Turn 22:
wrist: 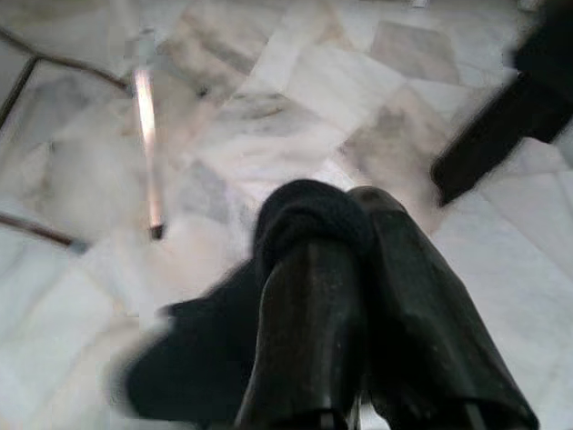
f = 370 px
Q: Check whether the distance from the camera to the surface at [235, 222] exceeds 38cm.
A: yes
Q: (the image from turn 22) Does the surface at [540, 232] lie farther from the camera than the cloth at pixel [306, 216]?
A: yes
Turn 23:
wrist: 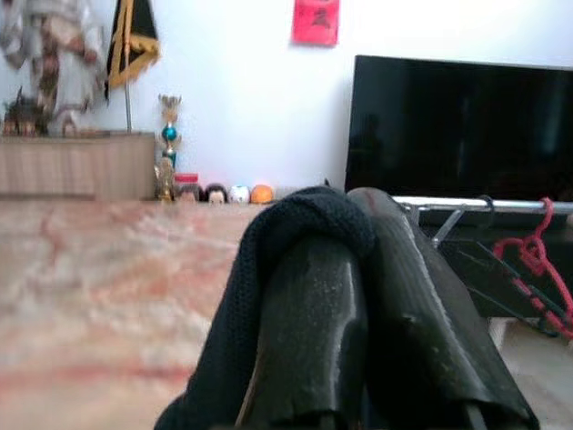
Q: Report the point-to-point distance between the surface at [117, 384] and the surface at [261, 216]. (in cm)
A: 28.7
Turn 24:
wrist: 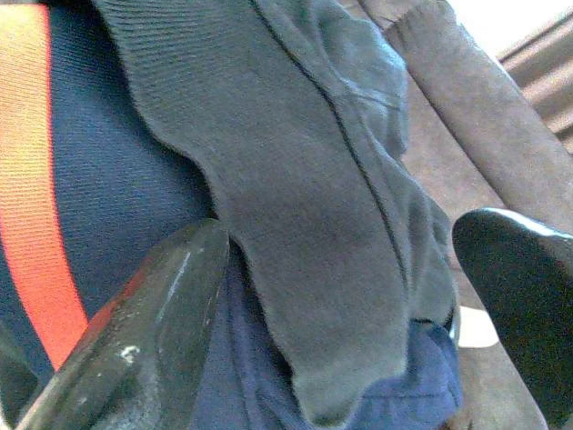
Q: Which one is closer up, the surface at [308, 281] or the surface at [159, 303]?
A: surface at [159, 303]
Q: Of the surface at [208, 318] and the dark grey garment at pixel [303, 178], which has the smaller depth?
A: surface at [208, 318]
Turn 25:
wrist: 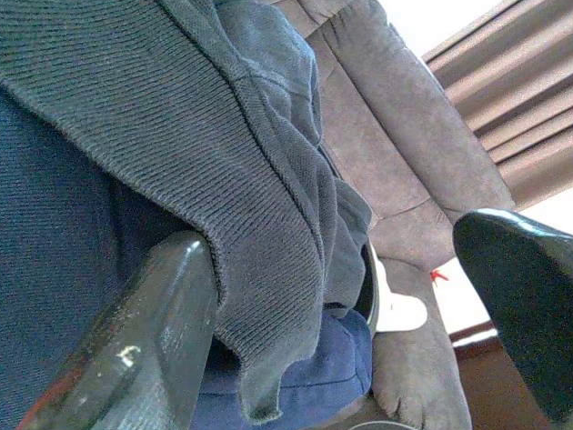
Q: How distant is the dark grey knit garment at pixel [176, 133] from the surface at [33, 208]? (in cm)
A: 3.9
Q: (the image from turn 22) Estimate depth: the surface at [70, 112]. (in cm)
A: 94.2
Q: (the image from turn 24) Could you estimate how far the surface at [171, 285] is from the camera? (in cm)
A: 6.5
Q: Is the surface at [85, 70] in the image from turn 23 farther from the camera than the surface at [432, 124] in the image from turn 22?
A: yes
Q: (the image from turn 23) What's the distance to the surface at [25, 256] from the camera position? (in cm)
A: 55.7
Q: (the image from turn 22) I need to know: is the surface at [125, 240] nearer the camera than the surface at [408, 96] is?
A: yes
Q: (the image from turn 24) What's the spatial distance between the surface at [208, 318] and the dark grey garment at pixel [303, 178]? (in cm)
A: 5.2
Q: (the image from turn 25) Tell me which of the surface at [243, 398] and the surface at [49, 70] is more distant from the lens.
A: surface at [243, 398]
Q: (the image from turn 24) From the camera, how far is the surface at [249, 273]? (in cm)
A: 10.3
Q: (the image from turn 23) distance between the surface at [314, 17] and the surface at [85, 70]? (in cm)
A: 88.9
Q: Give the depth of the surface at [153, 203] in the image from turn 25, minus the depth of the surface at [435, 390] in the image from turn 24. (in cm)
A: -6.5
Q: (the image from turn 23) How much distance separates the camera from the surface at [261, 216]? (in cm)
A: 7.3
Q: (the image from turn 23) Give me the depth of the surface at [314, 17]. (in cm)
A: 146.7
